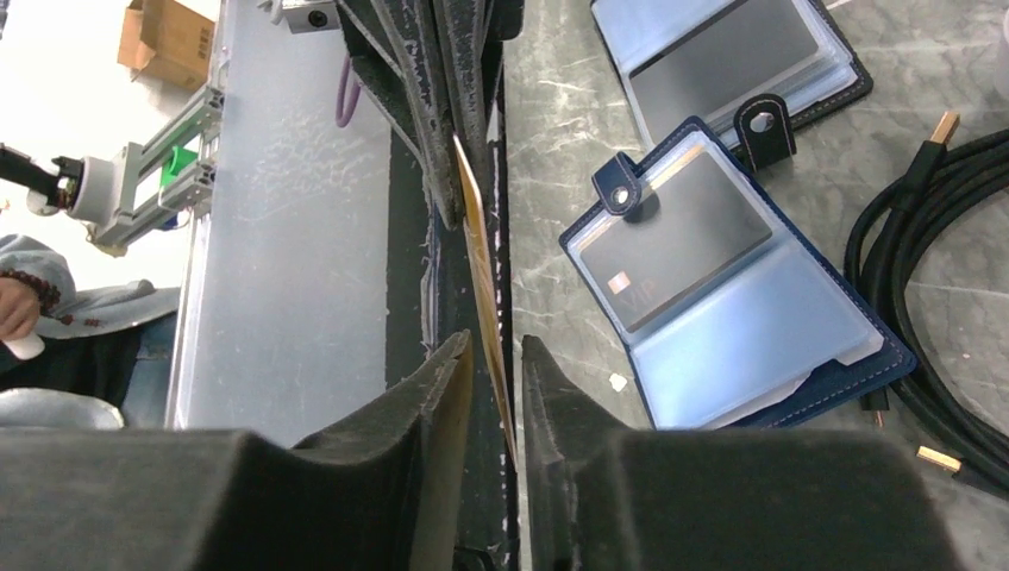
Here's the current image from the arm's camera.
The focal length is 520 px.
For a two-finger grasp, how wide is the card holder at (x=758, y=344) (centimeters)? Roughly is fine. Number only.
10
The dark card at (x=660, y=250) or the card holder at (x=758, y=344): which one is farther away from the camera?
dark card
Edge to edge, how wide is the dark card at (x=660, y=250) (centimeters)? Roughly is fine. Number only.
5
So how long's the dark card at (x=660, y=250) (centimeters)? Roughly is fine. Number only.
8
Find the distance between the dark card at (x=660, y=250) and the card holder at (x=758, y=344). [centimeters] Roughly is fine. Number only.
7
